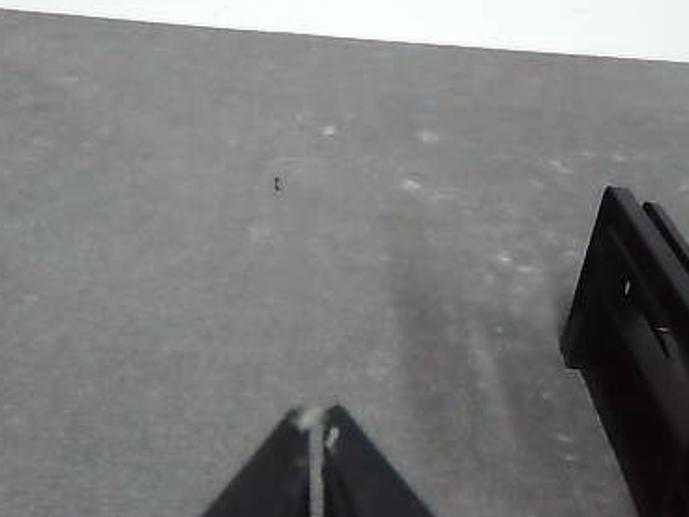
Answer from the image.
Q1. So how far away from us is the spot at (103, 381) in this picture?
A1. Maybe 32.7 centimeters.

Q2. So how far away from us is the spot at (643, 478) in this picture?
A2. Maybe 29.5 centimeters.

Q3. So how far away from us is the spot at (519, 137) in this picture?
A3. Maybe 57.2 centimeters.

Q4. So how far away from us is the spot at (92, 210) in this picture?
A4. Maybe 43.8 centimeters.

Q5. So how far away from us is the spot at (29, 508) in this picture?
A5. Maybe 27.3 centimeters.

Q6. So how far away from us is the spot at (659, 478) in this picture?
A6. Maybe 28.0 centimeters.

